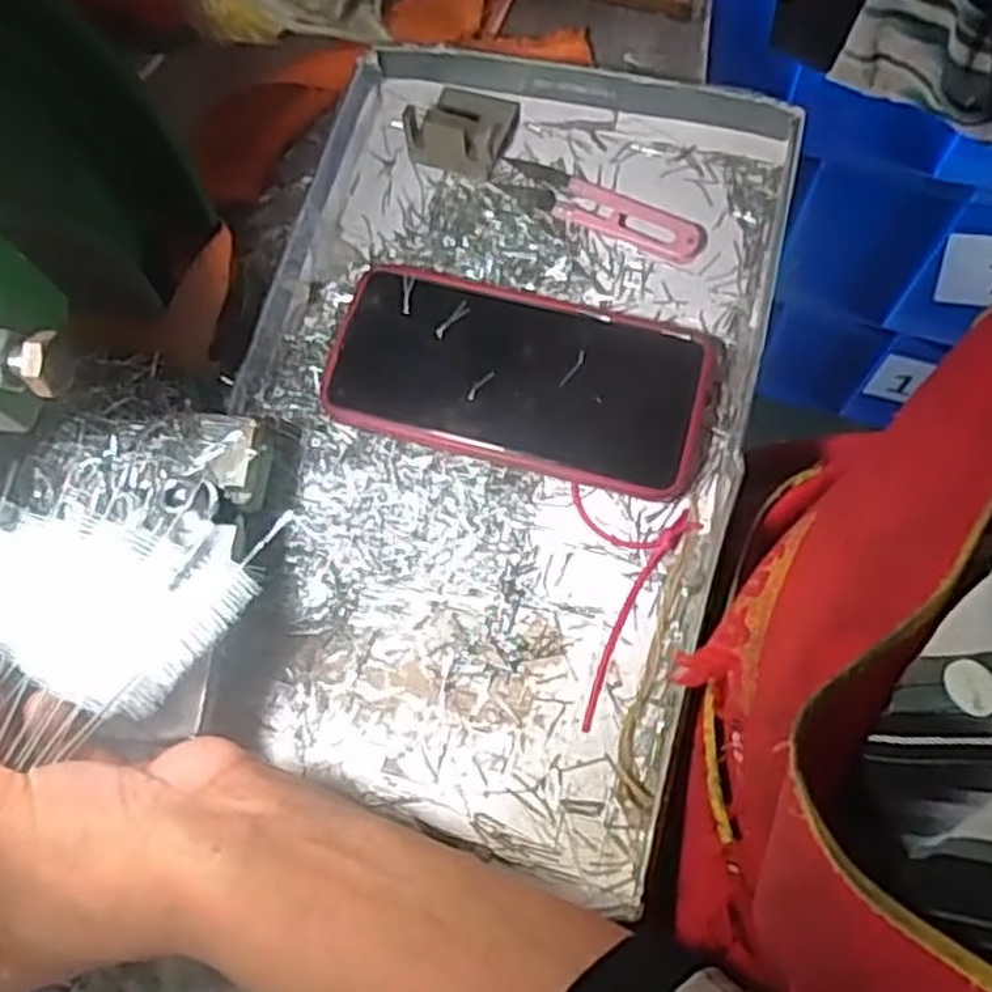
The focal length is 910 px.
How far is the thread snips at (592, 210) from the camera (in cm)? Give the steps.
Endpoints: (503, 161), (707, 239)
True size: about 10.3 cm
Size in the image = sqrt((707 - 503)^2 + (239 - 161)^2) = 218 px
Depth = focal length * true size / size in the image = 910 * 10.3 / 218 = 43.0 cm
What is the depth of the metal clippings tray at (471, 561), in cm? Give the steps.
Endpoints: (570, 65), (399, 816)
True size: about 33.2 cm
Size in the image = sqrt((570 - 399)^2 + (816 - 65)^2) = 770 px
Depth = focal length * true size / size in the image = 910 * 33.2 / 770 = 39.2 cm
